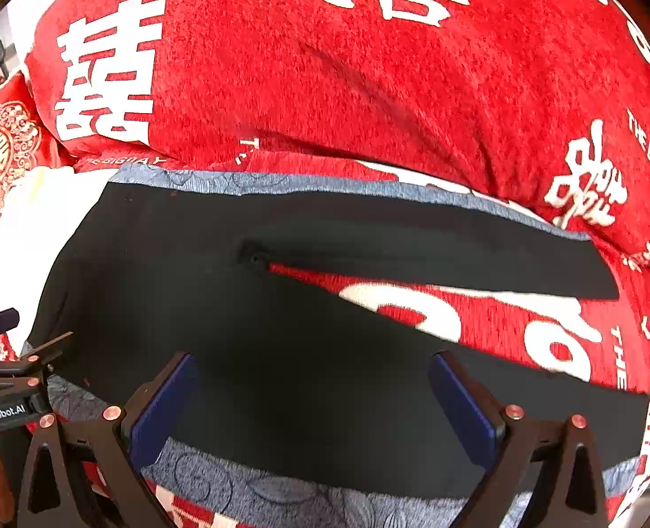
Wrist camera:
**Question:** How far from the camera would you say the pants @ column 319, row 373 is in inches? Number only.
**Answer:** 7.5

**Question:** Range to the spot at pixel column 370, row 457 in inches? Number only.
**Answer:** 6.1

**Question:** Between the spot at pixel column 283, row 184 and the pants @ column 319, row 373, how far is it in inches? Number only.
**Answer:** 9.5

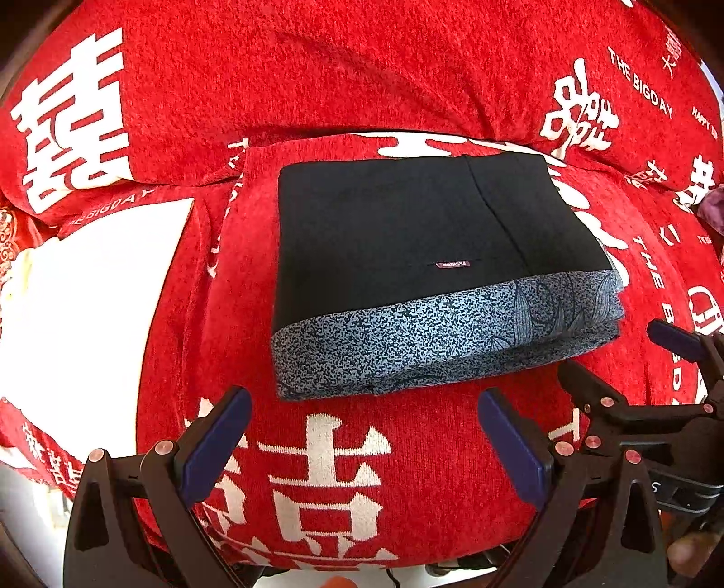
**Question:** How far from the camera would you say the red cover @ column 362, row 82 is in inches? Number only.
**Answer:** 10.5

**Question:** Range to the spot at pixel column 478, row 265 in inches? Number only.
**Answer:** 6.6

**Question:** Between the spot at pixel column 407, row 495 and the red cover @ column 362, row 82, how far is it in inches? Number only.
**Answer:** 17.0

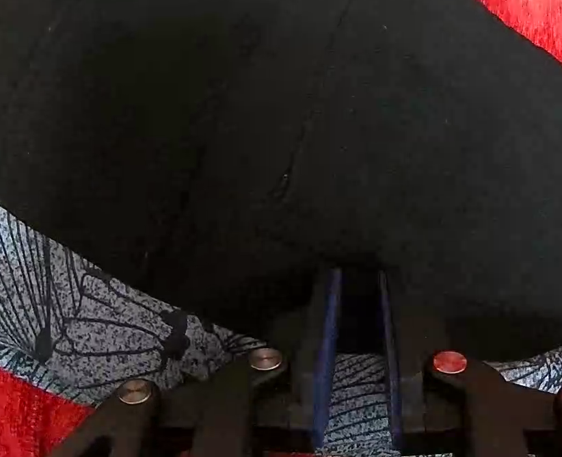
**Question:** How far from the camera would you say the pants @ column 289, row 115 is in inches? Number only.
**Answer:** 4.5

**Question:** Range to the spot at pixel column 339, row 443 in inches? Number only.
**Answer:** 4.2

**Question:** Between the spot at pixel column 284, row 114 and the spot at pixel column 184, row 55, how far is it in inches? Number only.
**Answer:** 1.3

